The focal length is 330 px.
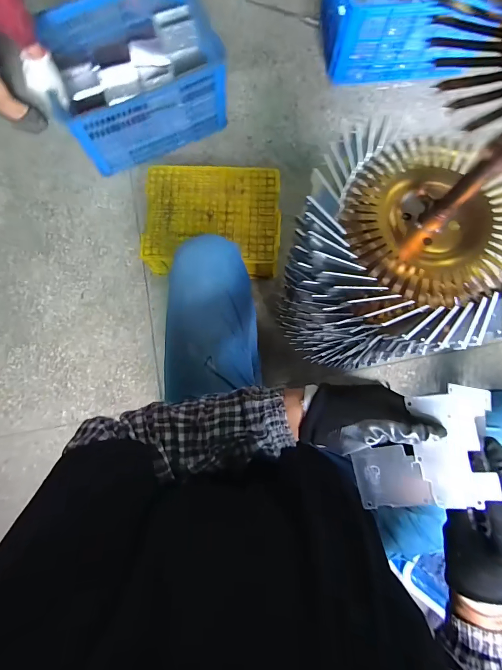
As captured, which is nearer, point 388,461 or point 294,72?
point 388,461

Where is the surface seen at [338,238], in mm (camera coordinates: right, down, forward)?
(113, -124, 426)

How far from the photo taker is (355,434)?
0.345 meters

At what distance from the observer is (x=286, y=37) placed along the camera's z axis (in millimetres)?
1040

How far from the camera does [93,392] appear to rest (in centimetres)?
97.1

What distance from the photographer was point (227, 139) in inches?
42.14

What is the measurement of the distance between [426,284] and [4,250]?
1155mm

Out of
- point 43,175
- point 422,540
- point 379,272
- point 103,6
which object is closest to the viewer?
point 379,272

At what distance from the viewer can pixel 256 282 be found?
1013mm

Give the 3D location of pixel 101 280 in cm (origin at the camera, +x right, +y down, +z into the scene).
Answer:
(-46.8, -16.9, 102.3)

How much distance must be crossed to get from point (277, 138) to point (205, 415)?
100.4 cm

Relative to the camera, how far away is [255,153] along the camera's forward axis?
108.1 cm

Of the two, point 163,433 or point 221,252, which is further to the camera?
point 221,252

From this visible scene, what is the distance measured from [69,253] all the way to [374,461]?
1.036 m

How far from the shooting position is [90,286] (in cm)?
102.0

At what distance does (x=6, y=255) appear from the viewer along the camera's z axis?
99.9 centimetres

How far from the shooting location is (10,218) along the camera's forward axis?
3.323 feet

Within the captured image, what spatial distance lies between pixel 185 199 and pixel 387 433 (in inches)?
32.27

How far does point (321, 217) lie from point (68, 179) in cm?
99.5

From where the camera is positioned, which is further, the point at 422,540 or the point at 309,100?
the point at 309,100

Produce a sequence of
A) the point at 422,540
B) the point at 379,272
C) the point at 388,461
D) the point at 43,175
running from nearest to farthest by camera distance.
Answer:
the point at 388,461 < the point at 379,272 < the point at 422,540 < the point at 43,175

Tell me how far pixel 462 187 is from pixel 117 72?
0.982 metres

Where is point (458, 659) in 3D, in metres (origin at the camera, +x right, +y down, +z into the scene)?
(0.215, 0.335, 0.363)
